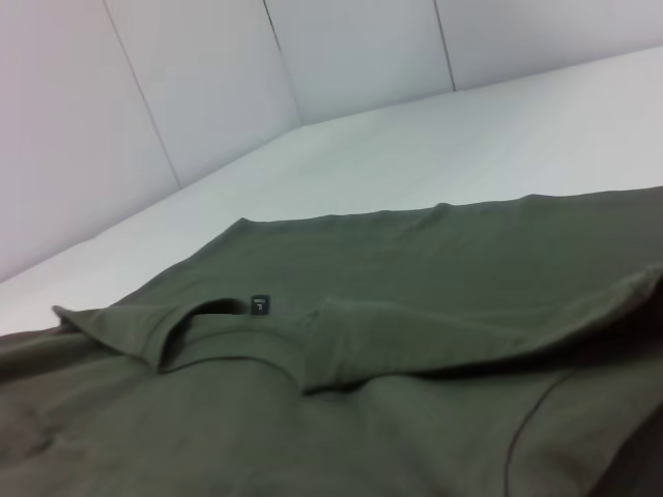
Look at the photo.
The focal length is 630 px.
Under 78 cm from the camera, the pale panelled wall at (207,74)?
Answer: No
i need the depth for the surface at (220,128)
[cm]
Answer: 125.8
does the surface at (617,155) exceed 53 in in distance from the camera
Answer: No
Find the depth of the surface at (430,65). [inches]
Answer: 47.3
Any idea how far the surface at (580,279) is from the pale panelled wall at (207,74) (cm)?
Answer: 99.8
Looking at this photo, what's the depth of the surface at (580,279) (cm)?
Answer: 40.1
